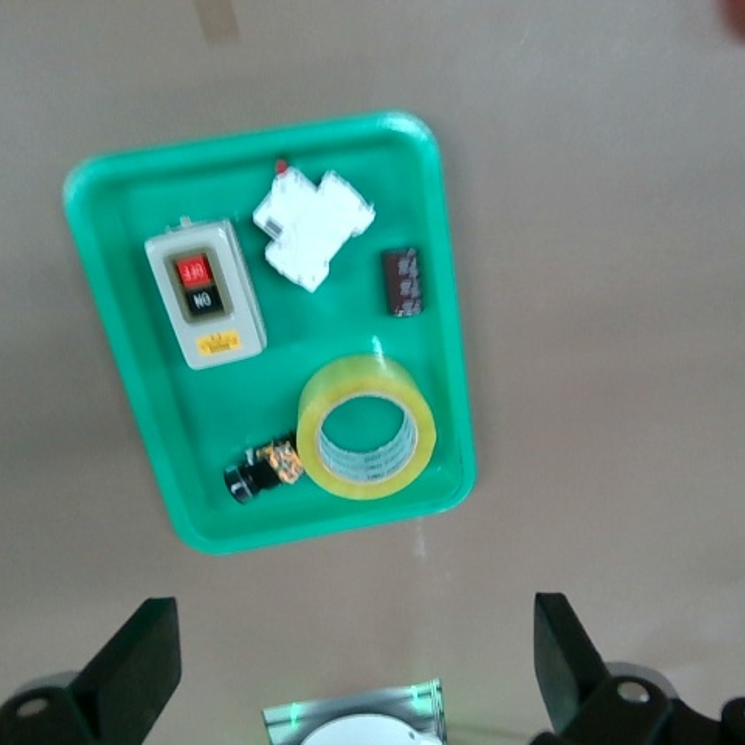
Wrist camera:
Width-wise, the tape at (353,474) comes in at four inches.
The distance from the camera to the tape at (353,474) is twenty inches.
The estimated width of the green tray is ten inches.
In the real scene, the tape at (353,474) and the green tray at (200,418) are separated by five inches, point to point.
